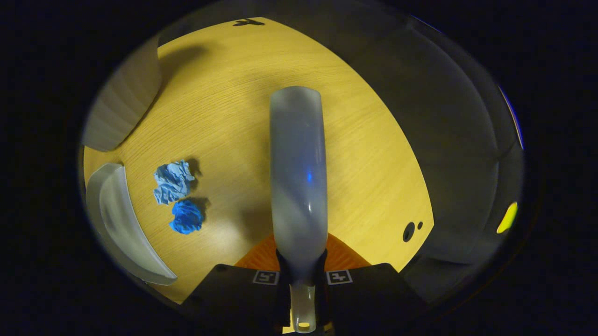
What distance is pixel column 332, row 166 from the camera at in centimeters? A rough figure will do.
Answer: 17
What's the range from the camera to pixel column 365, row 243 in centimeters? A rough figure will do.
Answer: 17
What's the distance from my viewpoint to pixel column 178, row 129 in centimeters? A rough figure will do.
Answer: 11
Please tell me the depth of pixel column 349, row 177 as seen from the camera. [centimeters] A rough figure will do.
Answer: 17
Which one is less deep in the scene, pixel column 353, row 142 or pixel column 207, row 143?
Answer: pixel column 207, row 143
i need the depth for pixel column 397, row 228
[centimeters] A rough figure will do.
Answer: 20
